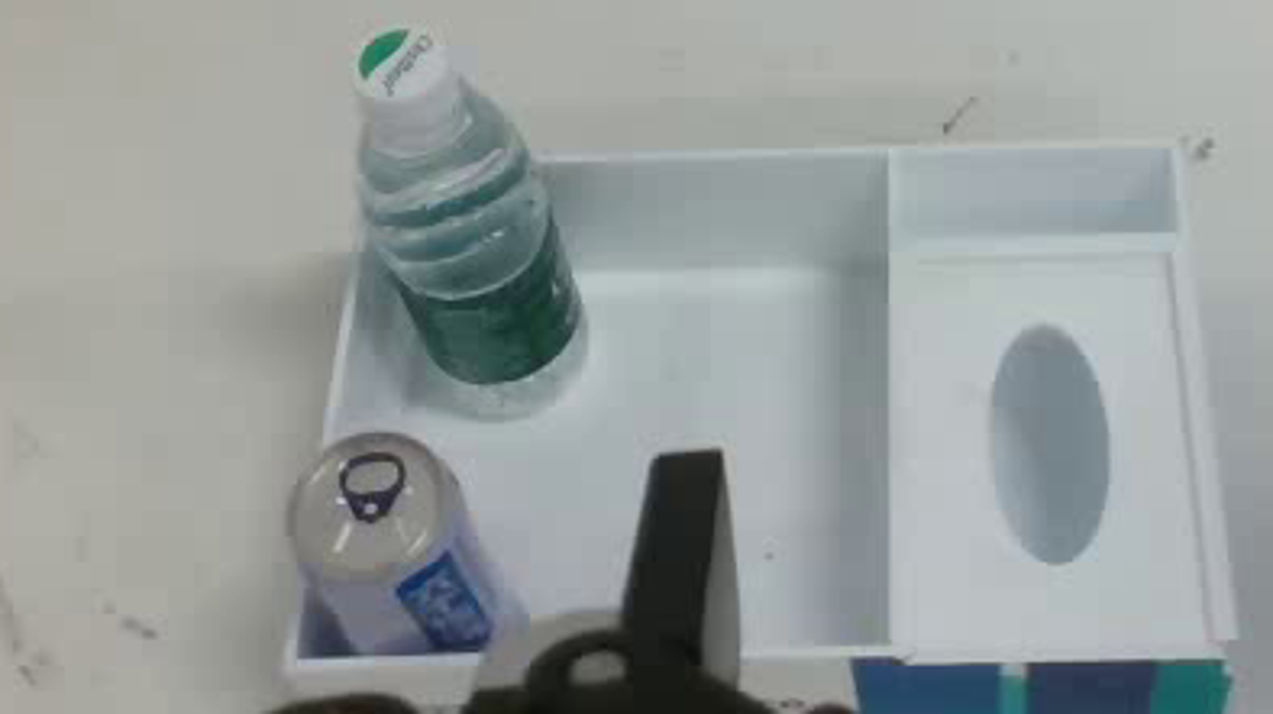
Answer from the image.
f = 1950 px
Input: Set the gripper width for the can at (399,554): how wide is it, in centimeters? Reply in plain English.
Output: From the image, the width of the can at (399,554) is estimated at 5.1 cm.
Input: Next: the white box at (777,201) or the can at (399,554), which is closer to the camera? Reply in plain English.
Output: The nearer to the camera, of the white box at (777,201) and the can at (399,554), is the can.
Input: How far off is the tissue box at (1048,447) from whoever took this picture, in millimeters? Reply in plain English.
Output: The z-distance from the camera to the tissue box at (1048,447) is 644 mm.
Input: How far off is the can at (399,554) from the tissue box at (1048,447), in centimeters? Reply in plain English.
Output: The estimated distance from the can at (399,554) to the tissue box at (1048,447) is 21.2 cm.
